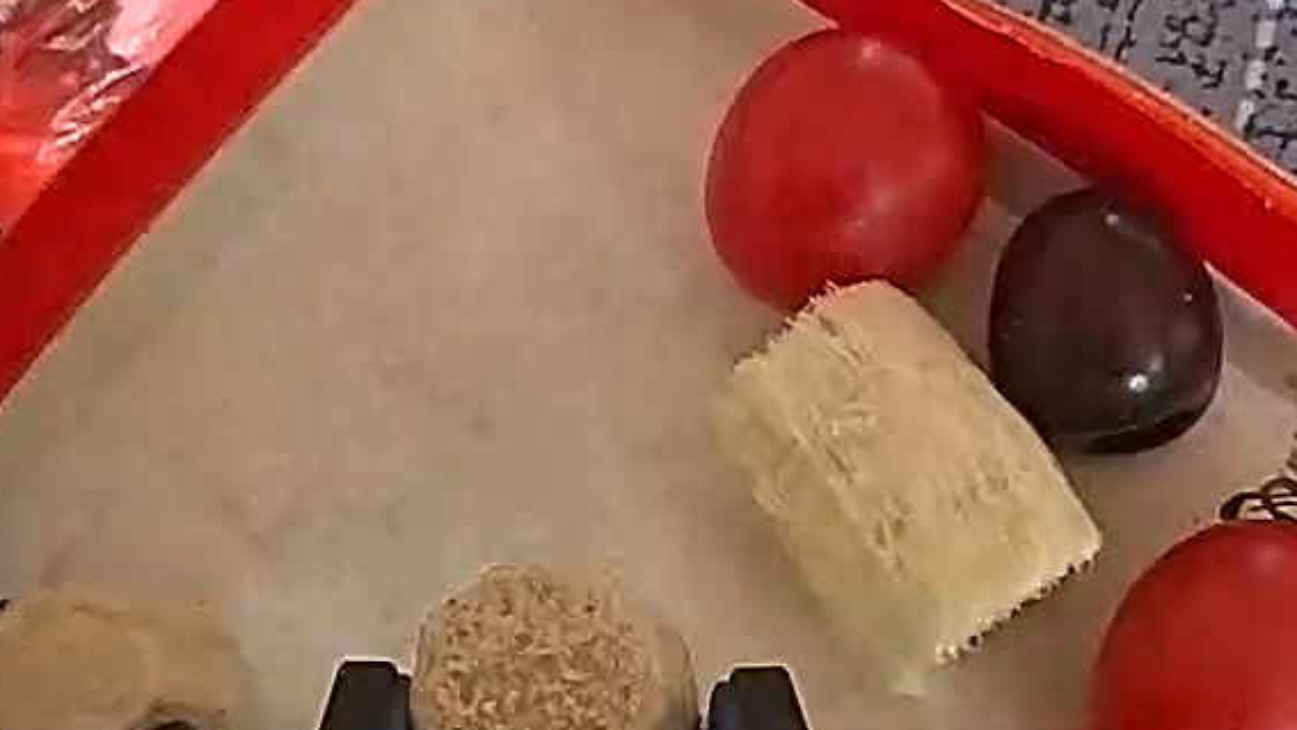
Query: how wide the red tomato near (852, 159) is?
a: 1.2 inches b: 0.7 inches
Result: a
Query: Tell me how far it is between the red-rimmed white tray near (369, 312) and the red tomato near (852, 159).
a: 1.4 inches b: 4.8 inches c: 2.6 inches d: 9.0 inches
Result: c
Query: If I'm looking through this camera, how far away is the red tomato near (852, 159)?
a: 5.6 inches b: 11.4 inches
Result: a
